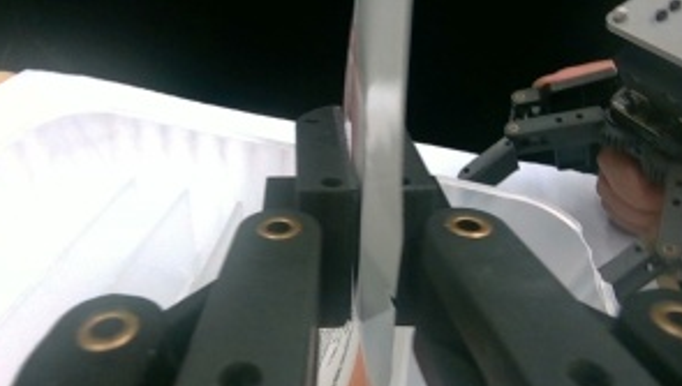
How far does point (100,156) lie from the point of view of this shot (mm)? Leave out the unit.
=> 238
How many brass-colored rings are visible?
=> There are four brass-colored rings visible.
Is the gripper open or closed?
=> Closed on a thin, pale object.
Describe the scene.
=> A black gripper with brass-colored rings at its joints holds a thin, pale, upright object. Behind it is a white, tray-like surface with a raised rim, against a dark background. On the right, another dark mechanical gripper is visible along with part of a person's hand.
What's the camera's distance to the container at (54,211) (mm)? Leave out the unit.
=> 226
